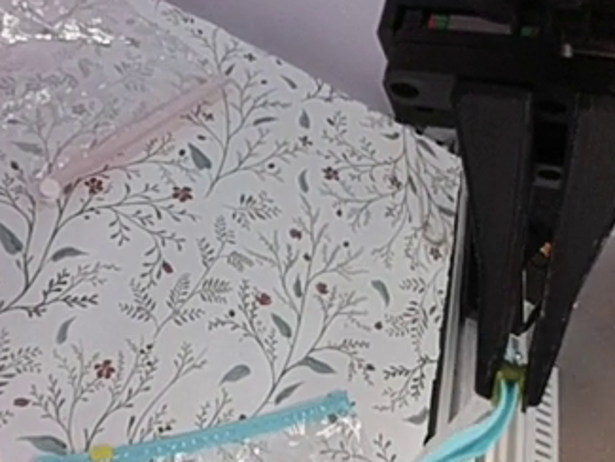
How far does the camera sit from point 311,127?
26.4in
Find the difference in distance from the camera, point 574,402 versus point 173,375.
5.4in
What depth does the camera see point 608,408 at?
23.0in
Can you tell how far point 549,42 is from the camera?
6.0in
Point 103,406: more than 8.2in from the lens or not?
Yes
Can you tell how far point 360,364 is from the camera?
19.8in
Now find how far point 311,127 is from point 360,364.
10.8in
